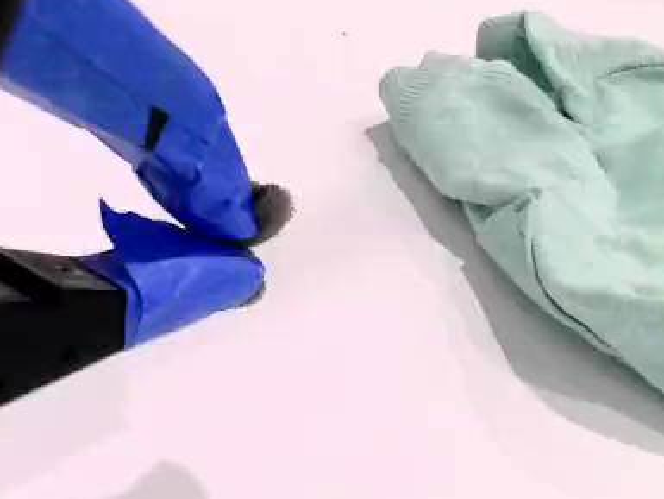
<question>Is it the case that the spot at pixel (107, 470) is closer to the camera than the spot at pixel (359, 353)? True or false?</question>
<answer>true</answer>
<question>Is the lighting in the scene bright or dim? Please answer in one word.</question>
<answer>Bright</answer>
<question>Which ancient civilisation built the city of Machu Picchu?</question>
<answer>The Inca civilisation</answer>
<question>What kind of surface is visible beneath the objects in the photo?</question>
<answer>A plain white surface</answer>
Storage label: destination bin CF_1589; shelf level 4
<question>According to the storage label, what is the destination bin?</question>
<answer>CF_1589</answer>
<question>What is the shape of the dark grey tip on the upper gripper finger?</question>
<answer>Rounded</answer>
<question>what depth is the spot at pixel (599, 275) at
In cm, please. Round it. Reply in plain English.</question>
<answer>It's about 18 cm away.</answer>
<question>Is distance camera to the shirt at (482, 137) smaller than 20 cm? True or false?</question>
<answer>false</answer>
